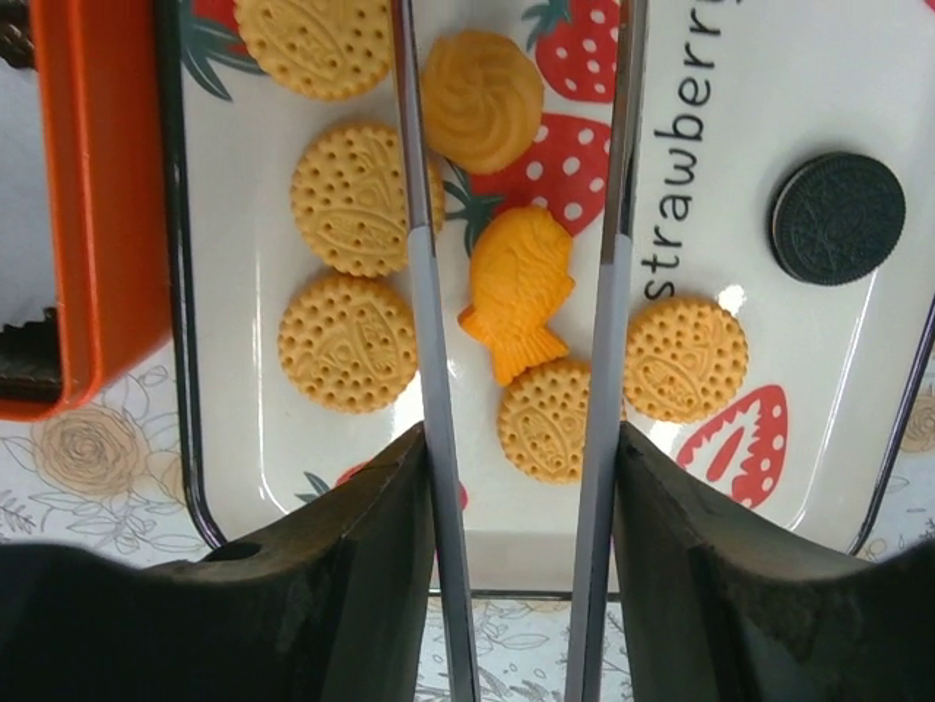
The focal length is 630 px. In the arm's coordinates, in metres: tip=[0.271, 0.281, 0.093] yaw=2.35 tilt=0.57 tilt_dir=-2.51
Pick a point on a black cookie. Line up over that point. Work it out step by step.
Black cookie: at (837, 211)
Going straight down, the gripper lands at: (506, 346)
Offset right in the image ≈ 0.115 m
Offset up in the image ≈ 0.044 m
Image right, in the arm's axes = (cos(yaw), sin(yaw)) = (cos(2.35), sin(2.35)) = (-0.703, 0.711)
Image up, in the arm's axes = (-sin(yaw), cos(yaw)) = (-0.711, -0.703)
Move = offset right · image right + offset up · image up = 0.115 · (-0.703, 0.711) + 0.044 · (-0.711, -0.703) = (-0.112, 0.051) m
Goal = tip + move = (0.271, 0.281) + (-0.112, 0.051) = (0.159, 0.332) m
Distance to move = √((-0.112)² + 0.051²) = 0.123 m
Lined up before the move (within 0.02 m)? 0.123 ≥ 0.02, so no
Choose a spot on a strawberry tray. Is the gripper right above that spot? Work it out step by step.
Strawberry tray: at (786, 81)
Going straight down, the gripper lands at: (506, 346)
Offset right in the image ≈ 0.096 m
Offset up in the image ≈ 0.086 m
Image right, in the arm's axes = (cos(yaw), sin(yaw)) = (cos(2.35), sin(2.35)) = (-0.703, 0.711)
Image up, in the arm's axes = (-sin(yaw), cos(yaw)) = (-0.711, -0.703)
Move = offset right · image right + offset up · image up = 0.096 · (-0.703, 0.711) + 0.086 · (-0.711, -0.703) = (-0.129, 0.008) m
Goal = tip + move = (0.271, 0.281) + (-0.129, 0.008) = (0.142, 0.289) m
Distance to move = √((-0.129)² + 0.008²) = 0.129 m
Lined up (within 0.02 m)? 0.129 ≥ 0.02, so no
